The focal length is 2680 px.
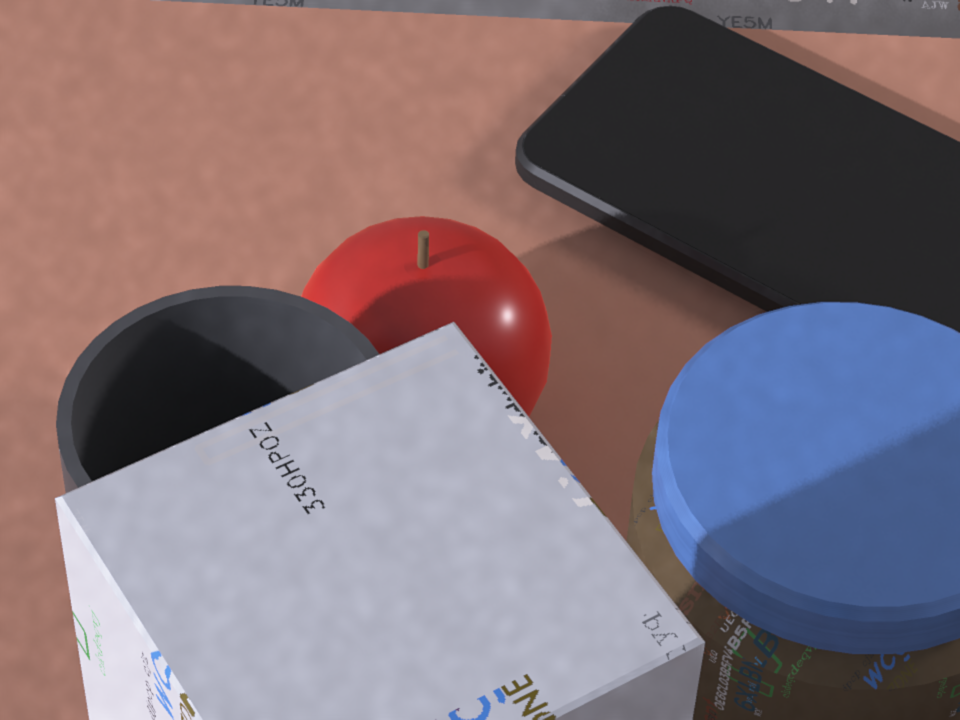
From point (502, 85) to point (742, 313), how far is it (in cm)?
10.0

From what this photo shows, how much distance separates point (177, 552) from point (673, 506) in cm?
15.3

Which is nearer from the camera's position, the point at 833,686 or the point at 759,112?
the point at 833,686

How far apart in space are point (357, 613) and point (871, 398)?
18.1 centimetres

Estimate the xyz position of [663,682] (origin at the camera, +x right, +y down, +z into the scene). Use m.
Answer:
(0.026, 0.046, 0.383)

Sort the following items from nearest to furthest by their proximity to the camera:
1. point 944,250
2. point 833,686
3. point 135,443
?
point 833,686
point 135,443
point 944,250

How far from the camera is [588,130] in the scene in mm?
702

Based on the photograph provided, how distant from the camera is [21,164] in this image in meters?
0.700

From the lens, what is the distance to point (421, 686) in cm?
37.4

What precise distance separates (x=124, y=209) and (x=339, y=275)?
4.02 inches

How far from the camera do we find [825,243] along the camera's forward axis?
2.227 feet

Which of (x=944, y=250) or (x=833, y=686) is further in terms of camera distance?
(x=944, y=250)

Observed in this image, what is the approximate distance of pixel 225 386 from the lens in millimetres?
580

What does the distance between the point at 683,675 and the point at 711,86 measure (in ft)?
1.154

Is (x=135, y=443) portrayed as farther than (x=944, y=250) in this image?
No

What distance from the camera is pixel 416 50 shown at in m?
0.732

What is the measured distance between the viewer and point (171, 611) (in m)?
0.381

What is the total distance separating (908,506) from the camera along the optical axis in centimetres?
51.6

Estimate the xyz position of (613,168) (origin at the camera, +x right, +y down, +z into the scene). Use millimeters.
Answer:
(35, -50, 694)

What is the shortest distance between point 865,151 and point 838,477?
199mm

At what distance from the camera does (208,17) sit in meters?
0.738

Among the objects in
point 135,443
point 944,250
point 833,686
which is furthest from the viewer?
point 944,250

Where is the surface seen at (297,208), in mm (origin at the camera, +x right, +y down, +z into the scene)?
(-47, -39, 693)
